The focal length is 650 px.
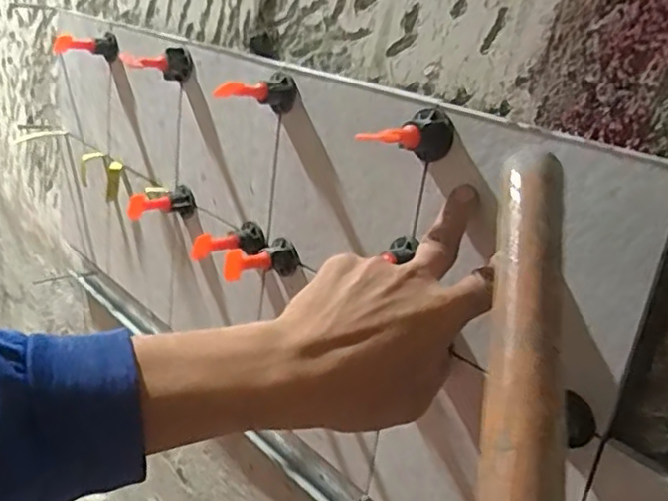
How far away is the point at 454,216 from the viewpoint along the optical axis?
372 millimetres

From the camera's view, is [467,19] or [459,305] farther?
[467,19]

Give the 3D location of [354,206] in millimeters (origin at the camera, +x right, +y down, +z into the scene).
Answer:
(14, -31, 458)

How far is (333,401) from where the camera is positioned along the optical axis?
0.297 meters

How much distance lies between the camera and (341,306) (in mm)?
309

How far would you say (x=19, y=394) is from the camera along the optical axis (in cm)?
25.3

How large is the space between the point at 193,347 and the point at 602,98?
24.4cm

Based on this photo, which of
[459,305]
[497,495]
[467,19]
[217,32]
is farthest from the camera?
[217,32]

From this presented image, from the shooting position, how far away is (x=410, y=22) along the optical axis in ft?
1.411

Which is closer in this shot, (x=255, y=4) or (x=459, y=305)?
(x=459, y=305)

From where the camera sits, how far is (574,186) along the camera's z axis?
13.18 inches

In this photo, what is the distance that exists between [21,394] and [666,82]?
32.2cm

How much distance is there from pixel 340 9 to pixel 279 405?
30.8cm

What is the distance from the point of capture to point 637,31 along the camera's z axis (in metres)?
0.324

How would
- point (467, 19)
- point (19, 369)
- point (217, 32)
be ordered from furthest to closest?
point (217, 32) → point (467, 19) → point (19, 369)

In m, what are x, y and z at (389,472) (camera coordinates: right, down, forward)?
(0.040, 0.161, 0.473)

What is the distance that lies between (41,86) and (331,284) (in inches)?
30.49

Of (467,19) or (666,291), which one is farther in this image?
(467,19)

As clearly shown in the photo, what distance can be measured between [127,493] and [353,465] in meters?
0.521

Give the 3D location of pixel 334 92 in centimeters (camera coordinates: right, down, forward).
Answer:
(0.0, -11.0, 45.4)

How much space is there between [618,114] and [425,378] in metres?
0.170

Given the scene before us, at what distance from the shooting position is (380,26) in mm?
449

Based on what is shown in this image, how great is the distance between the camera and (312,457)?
58.3cm
